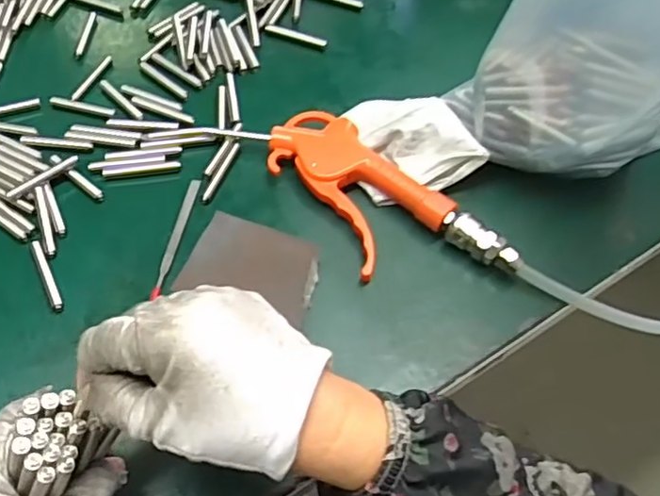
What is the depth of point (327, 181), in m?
0.436
